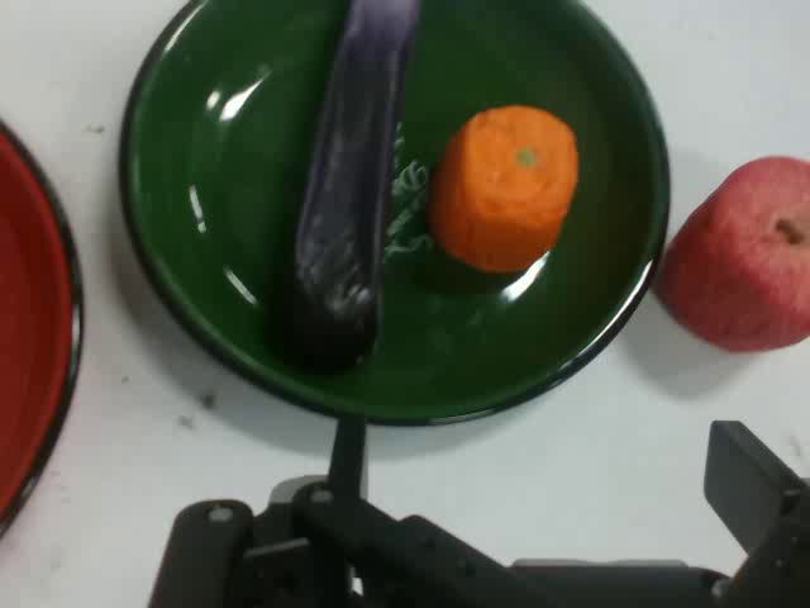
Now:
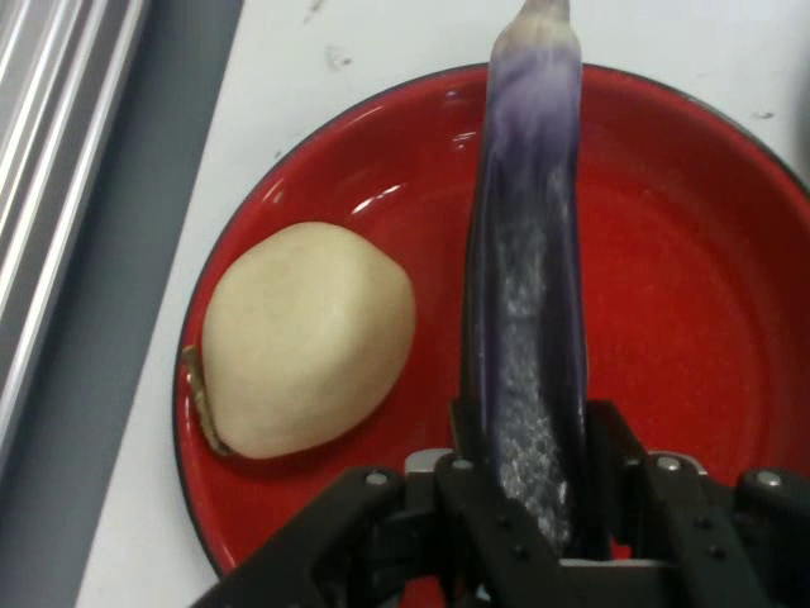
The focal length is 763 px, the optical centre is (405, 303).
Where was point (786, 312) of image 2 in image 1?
[46, 325]
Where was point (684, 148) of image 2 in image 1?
out of view
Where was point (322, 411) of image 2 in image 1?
out of view
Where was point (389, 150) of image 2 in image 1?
out of view
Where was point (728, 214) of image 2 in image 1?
[15, 230]
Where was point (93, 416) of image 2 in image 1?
out of view
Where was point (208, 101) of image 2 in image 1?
out of view
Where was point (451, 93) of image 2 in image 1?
out of view
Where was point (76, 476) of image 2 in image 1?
out of view
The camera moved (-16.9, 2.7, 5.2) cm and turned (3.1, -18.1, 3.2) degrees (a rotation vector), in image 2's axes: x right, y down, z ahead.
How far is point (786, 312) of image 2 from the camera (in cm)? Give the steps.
Same point in image 1: (46, 325)
Lens distortion: small
Without the rotation = (46, 325) rotated by (-3.1, 18.1, -3.2) degrees = (312, 375)
Parallax in x = 312 − 786 = -474 px
Pixels from centre = 312 − 405 = -93 px
Depth = (focal length × move right − pixels from centre × move ahead) / parallax = (763 × (-16.9) − (-93) × 5.2) / (-474) = (-12894.7 − (-483.6)) / (-474) = -12411.1 / (-474) = 26.2 cm
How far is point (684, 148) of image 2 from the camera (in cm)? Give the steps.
Same point in image 1: out of view, so can't triangulate
Depth by eye ≈ 28.7 cm
